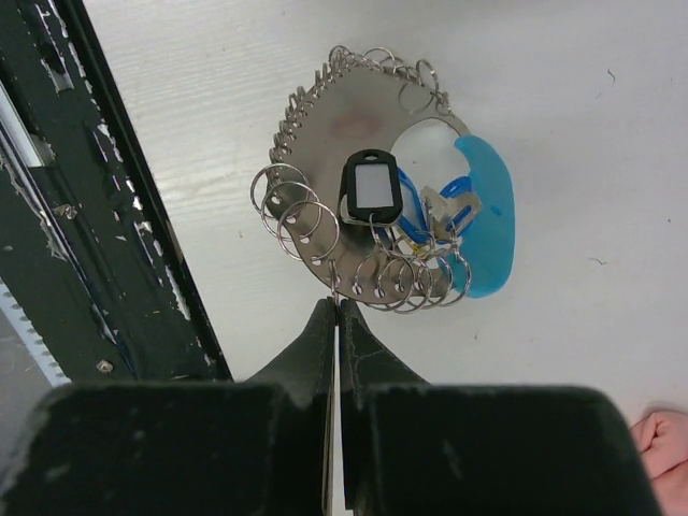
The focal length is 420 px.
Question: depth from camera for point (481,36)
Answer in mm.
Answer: 252 mm

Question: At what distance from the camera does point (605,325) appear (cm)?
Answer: 35.3 cm

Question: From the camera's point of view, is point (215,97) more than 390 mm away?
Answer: no

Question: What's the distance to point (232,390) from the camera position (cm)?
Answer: 3.4 cm

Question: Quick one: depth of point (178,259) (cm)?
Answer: 30.1 cm

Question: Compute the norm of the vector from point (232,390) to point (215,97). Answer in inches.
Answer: 10.1 in

